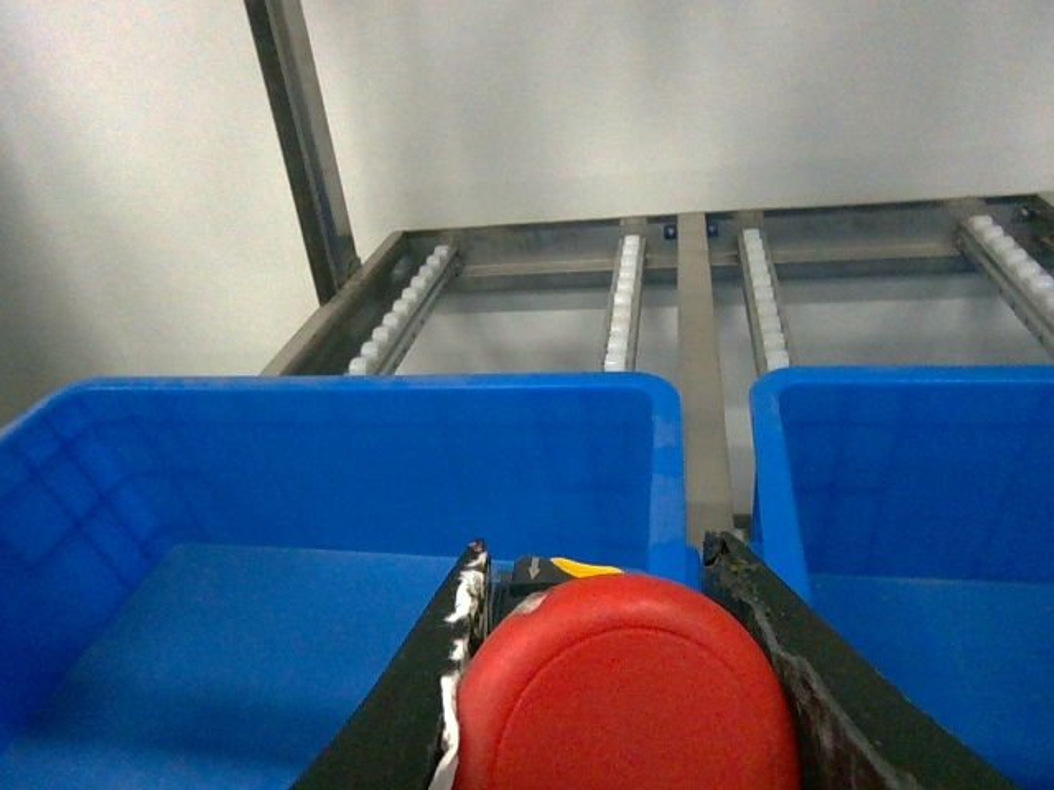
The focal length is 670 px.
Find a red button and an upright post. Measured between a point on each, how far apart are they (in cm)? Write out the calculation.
Red button: at (626, 693), depth ≈ 6.6 cm
Upright post: at (305, 148), depth ≈ 81.5 cm
Offset in the image plane ≈ 46.2 cm
Depth offset = 81.5 - 6.6 = 74.9 cm
Straight-line distance = √(offset in the image plane² + depth offset²) = √(46.2² + 74.9²) = 88.0 cm
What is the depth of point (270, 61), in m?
0.77
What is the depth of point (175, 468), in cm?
47.6
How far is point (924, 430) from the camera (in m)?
0.35
